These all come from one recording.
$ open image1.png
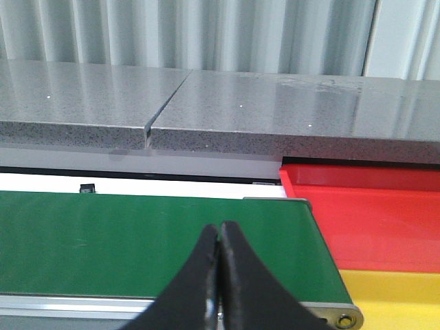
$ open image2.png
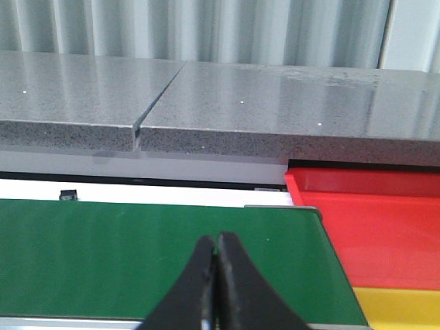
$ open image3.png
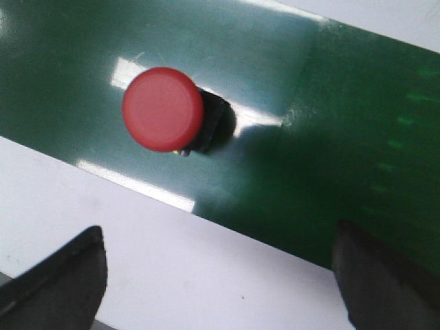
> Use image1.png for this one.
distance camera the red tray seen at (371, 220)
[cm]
Roughly 47.7 centimetres from the viewpoint.
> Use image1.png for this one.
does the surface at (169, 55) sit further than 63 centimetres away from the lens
Yes.
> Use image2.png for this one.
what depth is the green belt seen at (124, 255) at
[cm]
The depth is 31.1 centimetres.
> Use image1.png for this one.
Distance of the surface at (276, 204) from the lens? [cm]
38.0 centimetres.
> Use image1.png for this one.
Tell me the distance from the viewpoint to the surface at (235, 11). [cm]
Roughly 96.5 centimetres.
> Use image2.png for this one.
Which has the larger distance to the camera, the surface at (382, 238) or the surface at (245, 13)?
That would be the surface at (245, 13).
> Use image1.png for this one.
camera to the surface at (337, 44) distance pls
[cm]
Maybe 103.0 centimetres.
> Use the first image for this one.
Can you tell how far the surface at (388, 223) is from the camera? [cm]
The depth is 47.3 centimetres.
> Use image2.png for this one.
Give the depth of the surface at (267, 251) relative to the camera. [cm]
Its depth is about 32.5 centimetres.
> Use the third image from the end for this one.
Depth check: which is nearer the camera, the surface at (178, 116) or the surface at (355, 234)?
The surface at (355, 234) is in front.
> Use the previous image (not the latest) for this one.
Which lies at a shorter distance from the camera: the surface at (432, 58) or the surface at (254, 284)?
I'd say the surface at (254, 284).
